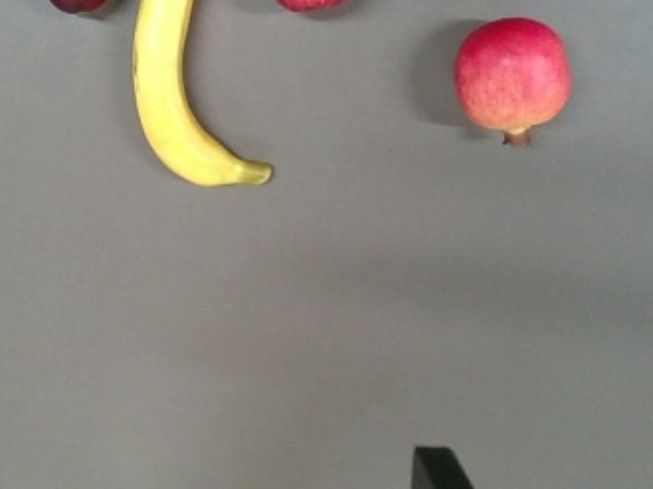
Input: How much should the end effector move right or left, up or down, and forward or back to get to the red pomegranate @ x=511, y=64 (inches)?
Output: Right by 7.5 inches; up by 4.7 inches; forward by 13.6 inches
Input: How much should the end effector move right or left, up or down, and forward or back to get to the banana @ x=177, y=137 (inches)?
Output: Left by 1.2 inches; up by 2.8 inches; forward by 15.6 inches
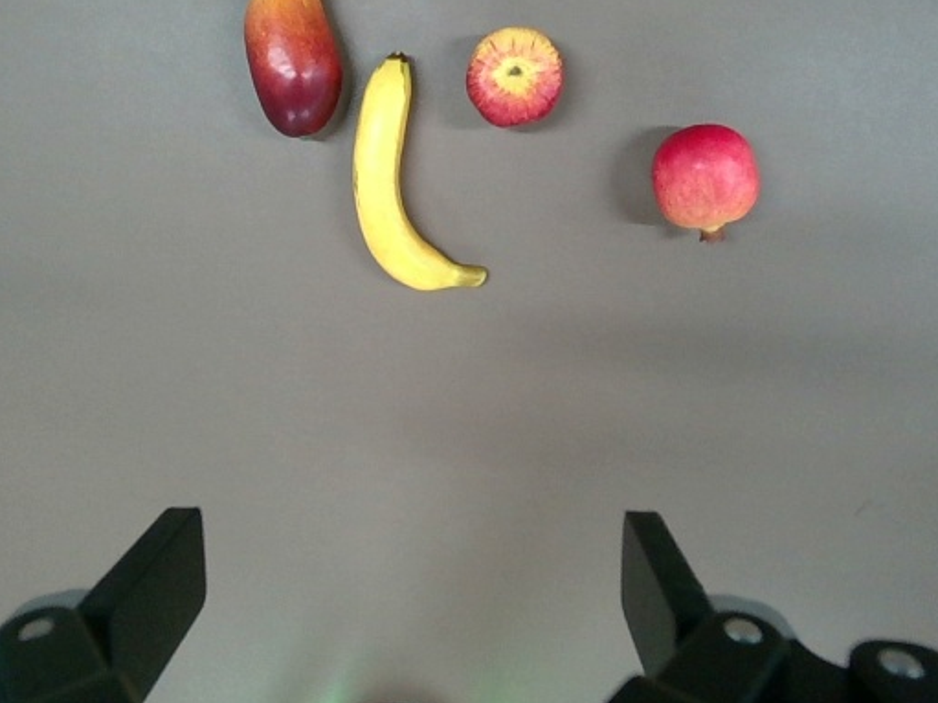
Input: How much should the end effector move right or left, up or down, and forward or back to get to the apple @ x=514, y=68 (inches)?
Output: Right by 1.9 inches; up by 7.0 inches; forward by 13.6 inches
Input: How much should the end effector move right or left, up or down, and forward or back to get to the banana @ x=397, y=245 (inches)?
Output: Left by 1.5 inches; up by 2.2 inches; forward by 15.5 inches
